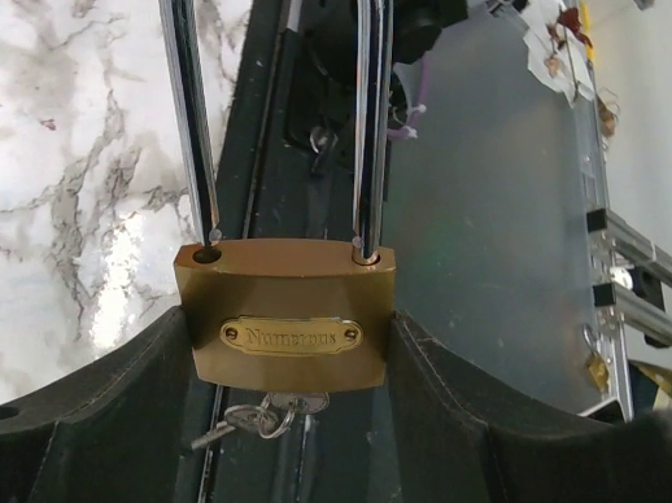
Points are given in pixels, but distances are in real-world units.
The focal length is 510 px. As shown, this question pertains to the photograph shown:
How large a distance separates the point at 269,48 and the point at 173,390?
36.4 cm

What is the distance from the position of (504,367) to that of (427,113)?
0.272 metres

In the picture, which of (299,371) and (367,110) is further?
(299,371)

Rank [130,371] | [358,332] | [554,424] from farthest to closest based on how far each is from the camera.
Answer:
[358,332] → [130,371] → [554,424]

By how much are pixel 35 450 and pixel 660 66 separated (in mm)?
2978

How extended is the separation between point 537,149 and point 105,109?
0.555m

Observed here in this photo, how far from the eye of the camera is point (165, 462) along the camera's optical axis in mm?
110

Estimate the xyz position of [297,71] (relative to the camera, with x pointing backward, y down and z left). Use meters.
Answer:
(-0.425, -0.150, 0.032)

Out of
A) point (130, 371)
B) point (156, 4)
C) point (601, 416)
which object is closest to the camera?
point (130, 371)

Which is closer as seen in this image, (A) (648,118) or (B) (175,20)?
(B) (175,20)

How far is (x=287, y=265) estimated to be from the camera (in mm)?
128

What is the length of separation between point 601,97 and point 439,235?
95.97 inches

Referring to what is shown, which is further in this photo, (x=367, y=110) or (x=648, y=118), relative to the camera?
(x=648, y=118)

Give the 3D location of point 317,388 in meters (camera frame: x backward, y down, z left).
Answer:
(-0.146, 0.040, 0.006)

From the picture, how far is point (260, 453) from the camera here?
1.066 feet

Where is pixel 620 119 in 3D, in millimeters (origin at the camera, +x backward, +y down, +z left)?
(-2488, -632, -1366)

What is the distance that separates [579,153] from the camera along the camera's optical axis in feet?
2.518

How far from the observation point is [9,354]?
0.815 ft

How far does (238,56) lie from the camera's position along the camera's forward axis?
15.54 inches

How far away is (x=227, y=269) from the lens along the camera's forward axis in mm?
126

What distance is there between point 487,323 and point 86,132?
1.310 feet

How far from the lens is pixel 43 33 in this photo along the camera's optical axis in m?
0.300

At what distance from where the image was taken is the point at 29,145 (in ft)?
0.916
